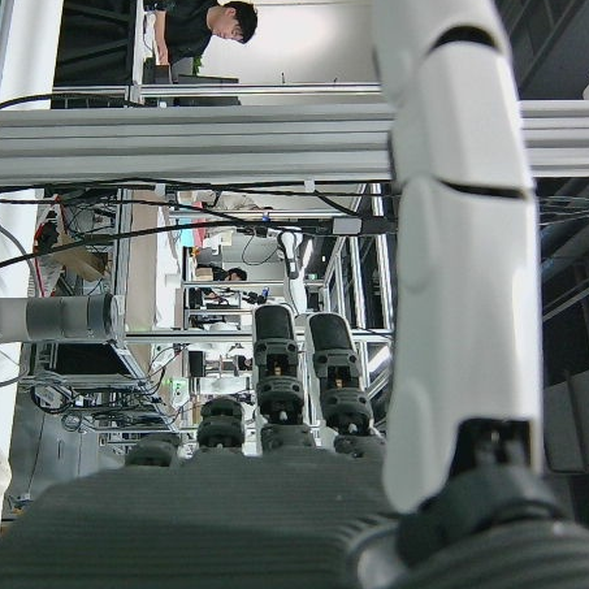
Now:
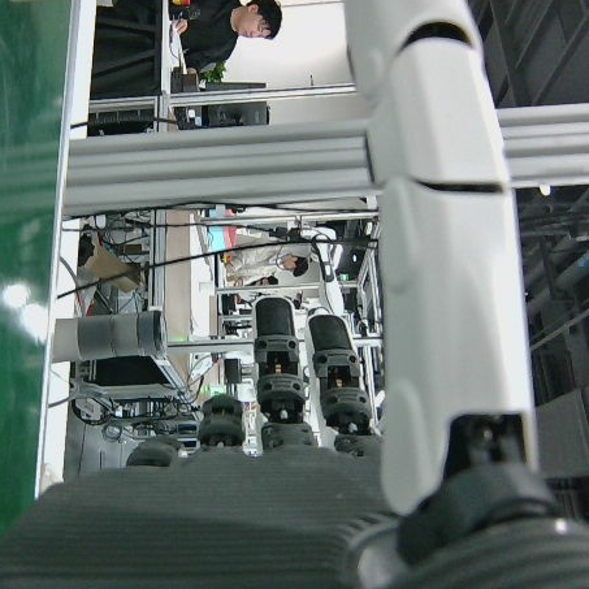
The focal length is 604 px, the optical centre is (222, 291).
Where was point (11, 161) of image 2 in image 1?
out of view
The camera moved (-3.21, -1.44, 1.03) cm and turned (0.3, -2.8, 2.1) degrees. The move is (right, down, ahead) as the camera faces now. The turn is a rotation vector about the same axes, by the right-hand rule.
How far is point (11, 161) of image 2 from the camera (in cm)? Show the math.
Match in image 1: out of view, so can't triangulate
Depth by eye ~ 28.3 cm
